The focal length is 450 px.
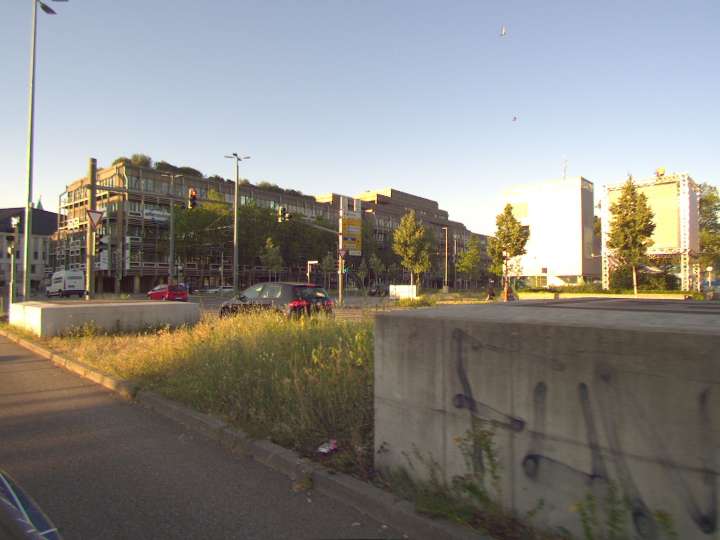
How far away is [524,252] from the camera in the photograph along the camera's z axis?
1047 inches

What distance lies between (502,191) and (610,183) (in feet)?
79.2

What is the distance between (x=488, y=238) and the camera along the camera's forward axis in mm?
27004

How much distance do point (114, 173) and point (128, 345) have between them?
245 ft

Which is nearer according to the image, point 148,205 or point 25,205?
point 25,205

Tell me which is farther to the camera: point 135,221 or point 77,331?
point 135,221

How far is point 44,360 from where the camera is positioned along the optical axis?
27.4 feet

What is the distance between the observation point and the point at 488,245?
87.9 feet

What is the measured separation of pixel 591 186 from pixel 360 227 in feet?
114

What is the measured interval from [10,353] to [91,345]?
1557 mm

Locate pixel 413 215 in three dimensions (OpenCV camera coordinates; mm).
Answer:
(3854, -3802, 32230)

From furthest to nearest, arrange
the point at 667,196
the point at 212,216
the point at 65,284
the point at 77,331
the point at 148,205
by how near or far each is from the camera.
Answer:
the point at 148,205 → the point at 212,216 → the point at 65,284 → the point at 667,196 → the point at 77,331

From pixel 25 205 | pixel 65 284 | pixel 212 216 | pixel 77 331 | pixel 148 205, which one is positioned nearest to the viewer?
pixel 77 331

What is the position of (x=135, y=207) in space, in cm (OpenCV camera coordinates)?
(-3763, -1025, 7605)

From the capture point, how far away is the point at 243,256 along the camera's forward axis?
7968 cm

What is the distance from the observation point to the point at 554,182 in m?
52.0

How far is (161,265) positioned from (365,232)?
5626cm

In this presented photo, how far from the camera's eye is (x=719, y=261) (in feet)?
256

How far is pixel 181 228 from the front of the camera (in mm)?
70627

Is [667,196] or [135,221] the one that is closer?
[667,196]

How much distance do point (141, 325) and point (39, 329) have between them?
2.16 metres

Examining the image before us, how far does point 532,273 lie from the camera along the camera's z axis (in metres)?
53.8

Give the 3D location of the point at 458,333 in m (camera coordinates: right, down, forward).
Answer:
(1.26, 0.78, 5.70)
